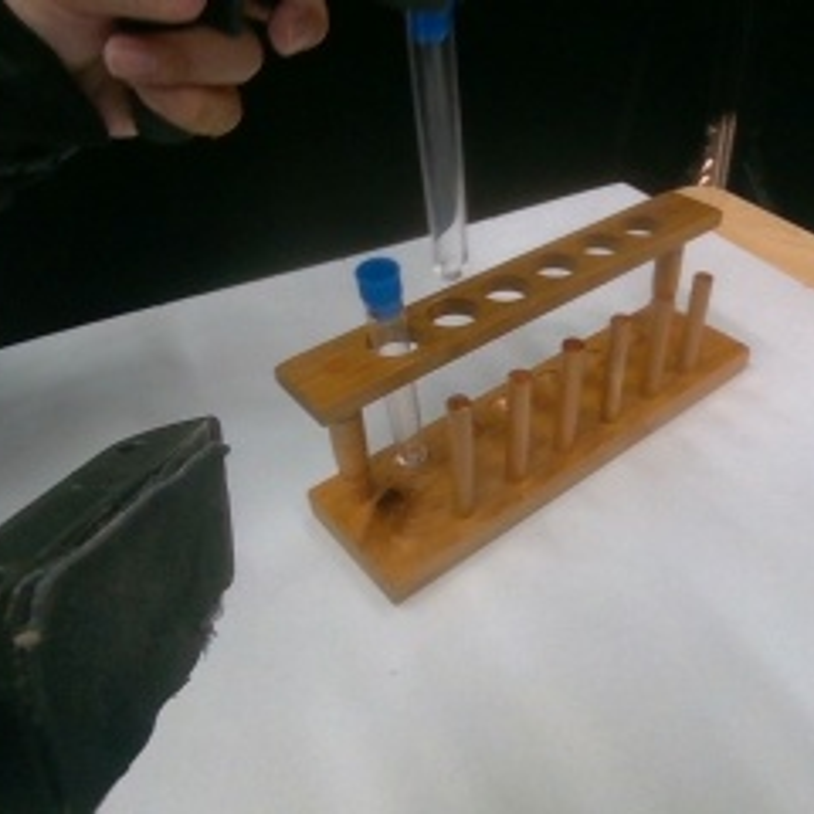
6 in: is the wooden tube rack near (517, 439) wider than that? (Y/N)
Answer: N.
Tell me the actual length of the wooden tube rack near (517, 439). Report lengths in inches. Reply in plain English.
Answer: At full length, the wooden tube rack near (517, 439) measures close to 8.2 in.
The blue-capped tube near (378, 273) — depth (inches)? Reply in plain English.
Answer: The blue-capped tube near (378, 273) is at a depth of 10.3 in.
